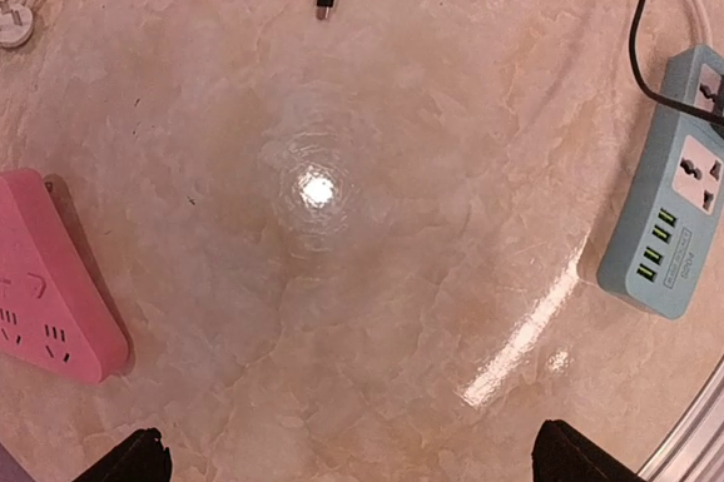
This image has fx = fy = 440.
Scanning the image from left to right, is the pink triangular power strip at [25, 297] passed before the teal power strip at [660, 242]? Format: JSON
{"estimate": "yes"}
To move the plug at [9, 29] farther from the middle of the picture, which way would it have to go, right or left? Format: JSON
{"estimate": "left"}
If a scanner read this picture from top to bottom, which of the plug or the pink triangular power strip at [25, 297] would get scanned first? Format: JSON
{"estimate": "the plug"}
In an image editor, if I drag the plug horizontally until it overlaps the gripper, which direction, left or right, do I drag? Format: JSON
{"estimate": "right"}
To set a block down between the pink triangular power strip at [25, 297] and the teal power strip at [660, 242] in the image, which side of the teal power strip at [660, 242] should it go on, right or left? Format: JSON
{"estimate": "left"}
